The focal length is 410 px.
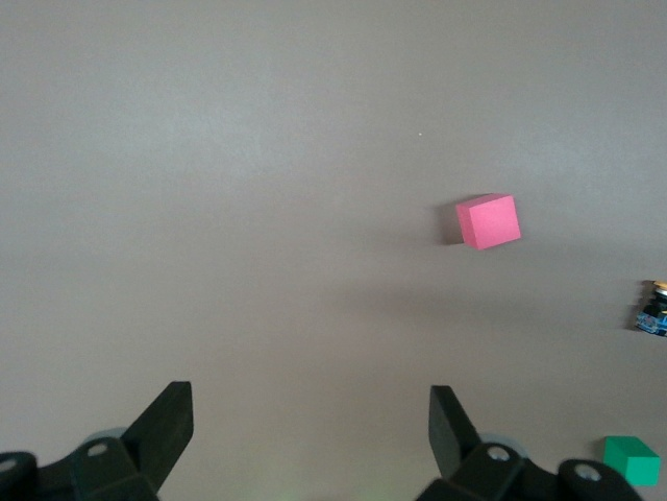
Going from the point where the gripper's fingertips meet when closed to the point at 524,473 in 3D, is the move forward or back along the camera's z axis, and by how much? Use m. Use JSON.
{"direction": "back", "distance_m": 0.064}

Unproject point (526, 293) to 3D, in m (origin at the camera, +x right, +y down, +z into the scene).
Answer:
(0.289, 0.059, 0.611)

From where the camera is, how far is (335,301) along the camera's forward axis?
0.61m

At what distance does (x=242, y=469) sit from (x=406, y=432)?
10.98 inches

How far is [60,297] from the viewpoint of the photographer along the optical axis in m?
0.61

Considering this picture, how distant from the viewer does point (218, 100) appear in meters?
0.56

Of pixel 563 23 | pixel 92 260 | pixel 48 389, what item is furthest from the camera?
pixel 48 389

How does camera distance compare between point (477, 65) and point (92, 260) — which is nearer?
point (477, 65)

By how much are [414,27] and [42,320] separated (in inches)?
27.42

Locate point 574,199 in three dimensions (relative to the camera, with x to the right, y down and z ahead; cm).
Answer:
(34.7, -8.0, 58.5)

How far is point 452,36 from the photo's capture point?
54.3 cm

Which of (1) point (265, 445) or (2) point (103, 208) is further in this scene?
(1) point (265, 445)

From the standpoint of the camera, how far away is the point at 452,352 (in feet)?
2.06

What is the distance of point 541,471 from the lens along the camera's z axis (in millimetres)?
106

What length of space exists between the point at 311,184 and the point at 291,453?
1.430 ft

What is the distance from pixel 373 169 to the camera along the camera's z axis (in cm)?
57.6

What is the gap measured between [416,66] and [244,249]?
35.4 centimetres

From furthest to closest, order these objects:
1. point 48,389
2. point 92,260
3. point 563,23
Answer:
point 48,389 → point 92,260 → point 563,23

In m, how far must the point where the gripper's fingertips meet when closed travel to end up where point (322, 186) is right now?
0.45

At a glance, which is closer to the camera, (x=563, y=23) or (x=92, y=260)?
(x=563, y=23)

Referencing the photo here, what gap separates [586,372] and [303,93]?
606 mm

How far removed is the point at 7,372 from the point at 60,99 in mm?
430

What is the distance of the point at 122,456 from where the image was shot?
0.10 metres

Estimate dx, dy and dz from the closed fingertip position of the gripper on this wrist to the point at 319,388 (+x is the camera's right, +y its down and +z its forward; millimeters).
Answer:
(-17, 149, 474)

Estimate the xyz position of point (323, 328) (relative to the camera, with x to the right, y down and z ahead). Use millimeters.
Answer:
(-20, 112, 620)

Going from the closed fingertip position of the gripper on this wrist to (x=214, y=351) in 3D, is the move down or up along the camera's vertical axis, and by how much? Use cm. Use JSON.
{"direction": "down", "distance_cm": 8.7}

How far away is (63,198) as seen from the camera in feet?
1.92
